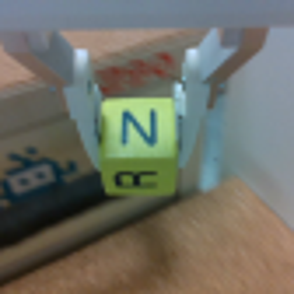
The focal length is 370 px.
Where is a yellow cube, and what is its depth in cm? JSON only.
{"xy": [138, 145], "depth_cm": 18.0}
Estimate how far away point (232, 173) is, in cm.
54.3
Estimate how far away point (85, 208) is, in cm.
31.3
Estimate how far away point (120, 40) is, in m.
0.352
